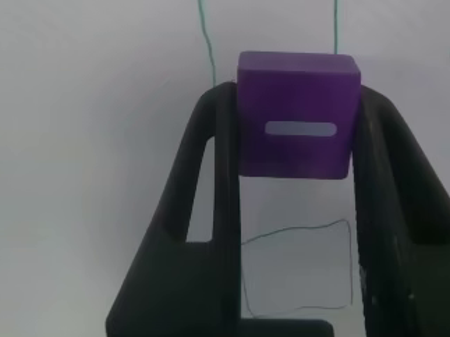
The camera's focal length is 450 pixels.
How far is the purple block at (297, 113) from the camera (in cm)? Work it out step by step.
Physical size ≈ 3.3 cm
Edge pixels: (296, 178), (299, 54)
Size in the image = √((299 - 296)² + (178 - 54)²) = 124 px
Distance = focal length · physical size / size in the image = 450 · 3.3 / 124 = 12.0 cm
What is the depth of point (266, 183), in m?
0.177
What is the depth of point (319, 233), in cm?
18.8
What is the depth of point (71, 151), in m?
0.169
